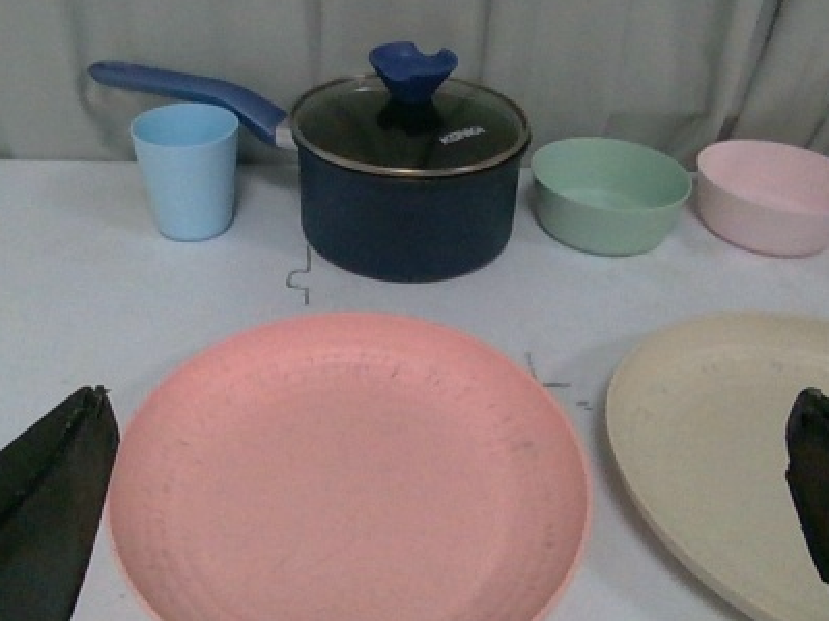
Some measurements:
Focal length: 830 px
Q: State whether the fingertips appear to the right or left of the pink plate at (351, 489) in the image.
Options: right | left
A: right
Q: In the photo, do the fingertips sit to the right or to the left of the beige plate at (701, 396)?
Options: left | right
A: left
Q: Is 500mm forward too short, in the sense that the gripper's fingertips would stop short of the beige plate at (701, 396)?
Options: Yes | No
A: No
